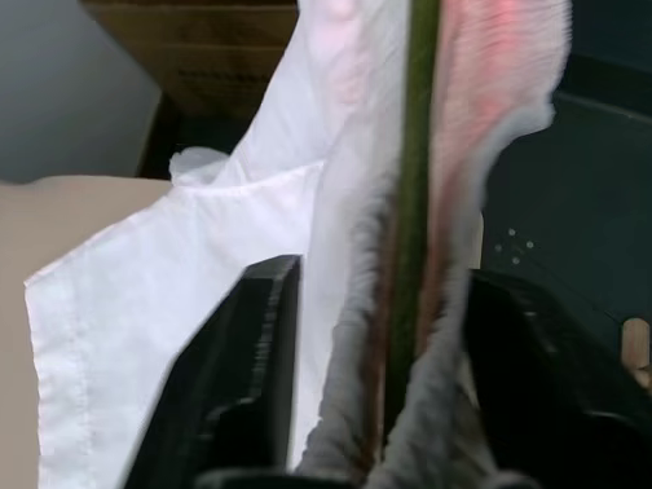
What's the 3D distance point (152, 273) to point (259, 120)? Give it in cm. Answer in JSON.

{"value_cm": 12.0}

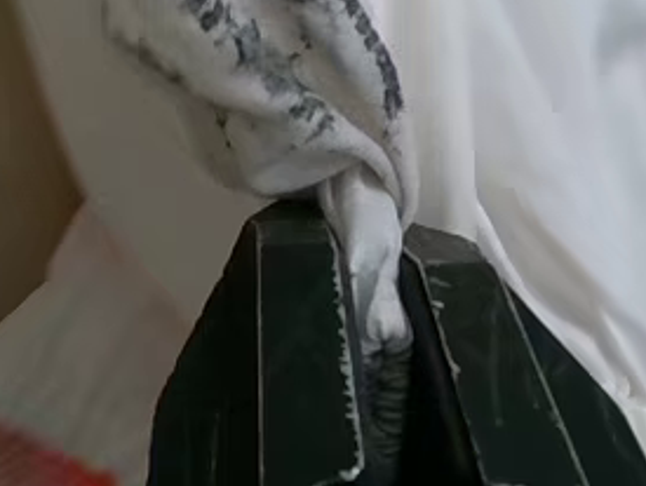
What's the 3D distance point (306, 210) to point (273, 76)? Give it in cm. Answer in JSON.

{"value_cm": 1.1}

